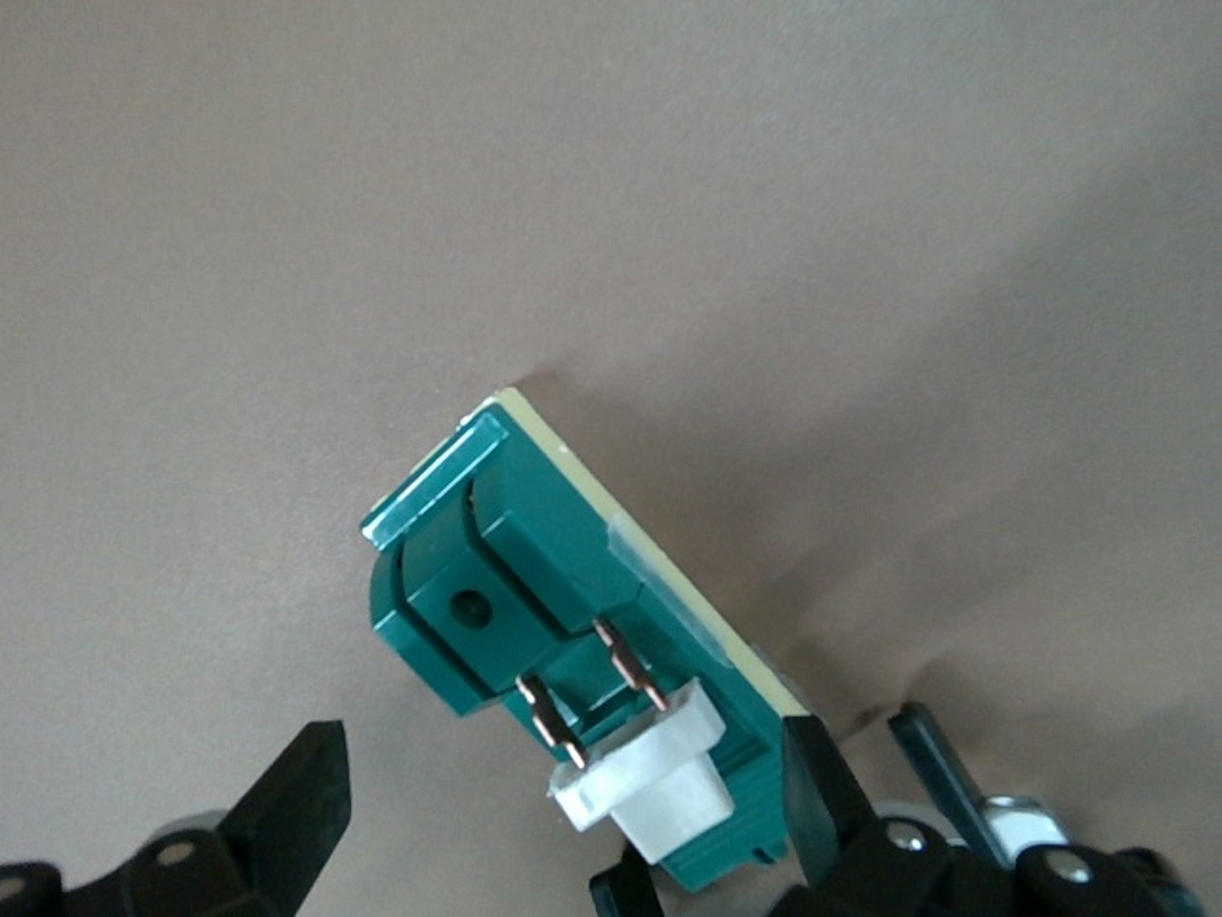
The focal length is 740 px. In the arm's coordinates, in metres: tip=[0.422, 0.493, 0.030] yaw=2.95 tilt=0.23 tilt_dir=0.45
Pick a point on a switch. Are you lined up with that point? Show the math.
Switch: pixel (573, 652)
Where the gripper would land: (566, 730)
Gap right in the image ~ 0.003 m
Gap up in the image ~ 0.021 m
Image right, in the arm's axes = (cos(yaw), sin(yaw)) = (cos(2.95), sin(2.95)) = (-0.982, 0.190)
Image up, in the arm's axes = (-sin(yaw), cos(yaw)) = (-0.190, -0.982)
Move = gap right * image right + gap up * image up = 0.003 * (-0.982, 0.190) + 0.021 * (-0.190, -0.982) = (-0.007, -0.020) m
Goal = tip + move = (0.422, 0.493) + (-0.007, -0.020) = (0.415, 0.473) m
Distance to move = sqrt((-0.007)**2 + (-0.020)**2) = 0.021 m
Lined up (within 0.02 m)? 0.021 >= 0.02, so no
